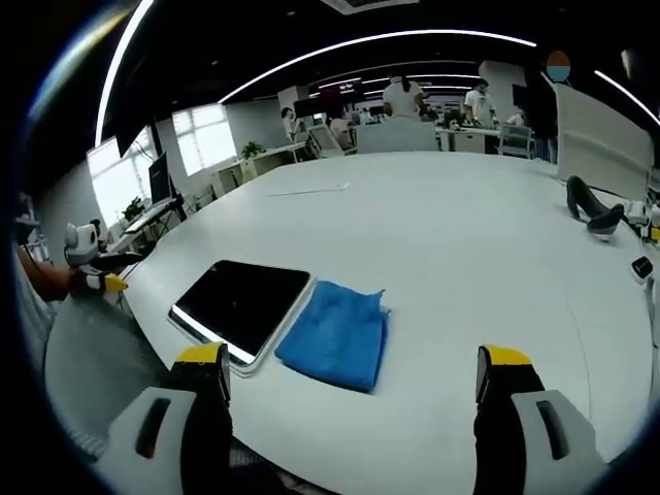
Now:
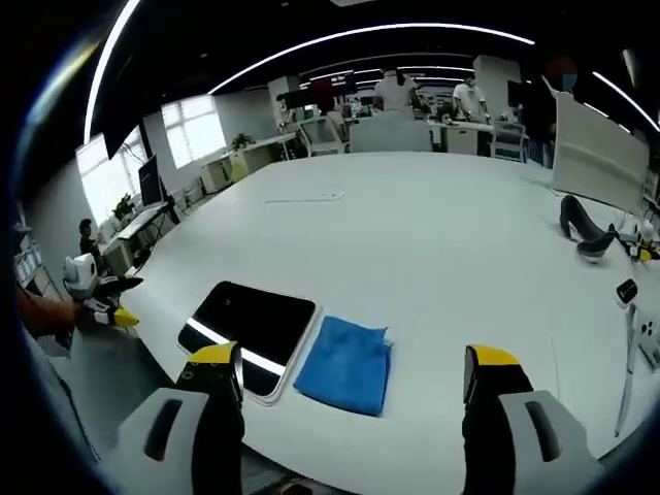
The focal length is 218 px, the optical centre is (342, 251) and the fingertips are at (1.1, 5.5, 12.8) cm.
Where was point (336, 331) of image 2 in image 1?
[328, 296]
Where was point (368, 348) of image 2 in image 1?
[362, 313]
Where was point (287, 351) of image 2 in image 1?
[274, 320]
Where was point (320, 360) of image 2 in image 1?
[307, 327]
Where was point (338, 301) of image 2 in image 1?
[335, 272]
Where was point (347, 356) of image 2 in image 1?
[338, 322]
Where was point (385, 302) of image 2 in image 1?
[383, 272]
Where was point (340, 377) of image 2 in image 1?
[328, 346]
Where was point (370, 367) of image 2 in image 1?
[363, 335]
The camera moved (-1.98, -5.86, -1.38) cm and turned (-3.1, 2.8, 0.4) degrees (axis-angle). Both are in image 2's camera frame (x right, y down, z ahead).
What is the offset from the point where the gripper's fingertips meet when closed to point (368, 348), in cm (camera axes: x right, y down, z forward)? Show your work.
In image 1: (362, 313)
Lens distortion: too large to triangulate
Estimated depth ≈ 22.7 cm
Right of the camera ≈ 3.0 cm
Down from the camera ≈ 10.9 cm
From the fingertips = (right, down, depth) - fingertips = (3.0, 10.9, 22.7) - (1.1, 5.5, 12.8) = (1.9, 5.4, 9.9) cm
Is that point where the fingertips would close? no
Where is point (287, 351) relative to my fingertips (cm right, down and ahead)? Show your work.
In image 1: (274, 320)
Lens distortion: too large to triangulate
Estimated depth ≈ 24.8 cm
Right of the camera ≈ -6.9 cm
Down from the camera ≈ 12.6 cm
From the fingertips = (right, down, depth) - fingertips = (-6.9, 12.6, 24.8) - (1.1, 5.5, 12.8) = (-8.0, 7.1, 12.0) cm
Is that point where the fingertips would close? no
